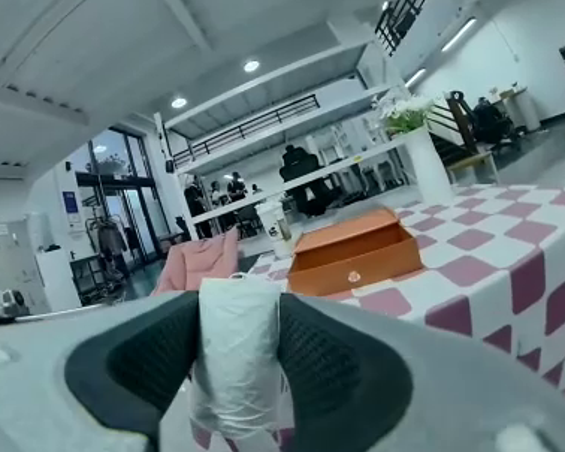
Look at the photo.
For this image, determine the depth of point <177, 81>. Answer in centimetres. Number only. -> 208
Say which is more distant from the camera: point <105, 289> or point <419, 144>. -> point <105, 289>
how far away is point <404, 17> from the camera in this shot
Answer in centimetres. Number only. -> 333
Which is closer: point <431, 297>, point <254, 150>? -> point <431, 297>
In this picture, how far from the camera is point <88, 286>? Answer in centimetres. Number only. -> 336
